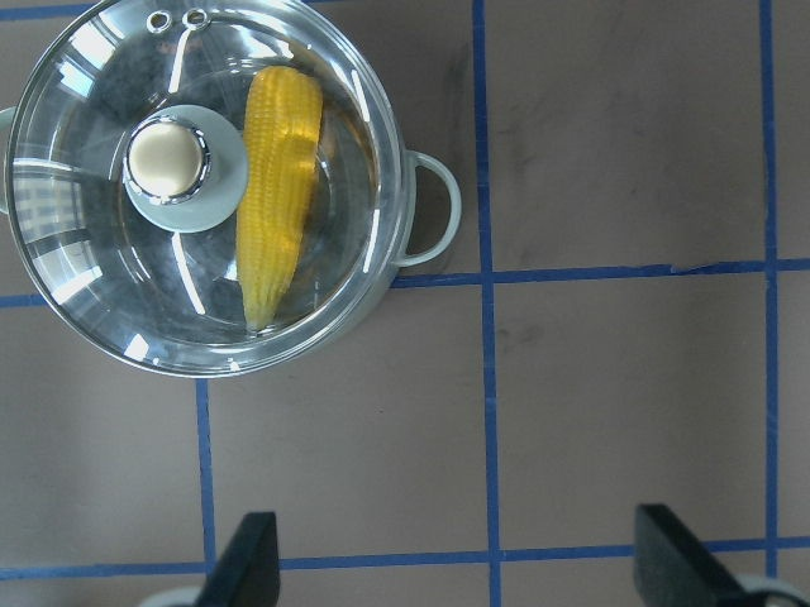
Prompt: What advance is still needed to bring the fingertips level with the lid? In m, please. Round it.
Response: Close to 0.26 m.

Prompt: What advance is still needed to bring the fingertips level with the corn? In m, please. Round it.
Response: Close to 0.24 m.

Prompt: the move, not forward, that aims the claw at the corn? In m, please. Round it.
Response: Needs 0.09 m left and 0.17 m up to point at the corn.

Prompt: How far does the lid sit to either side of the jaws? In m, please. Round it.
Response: 0.20 m left, roughly.

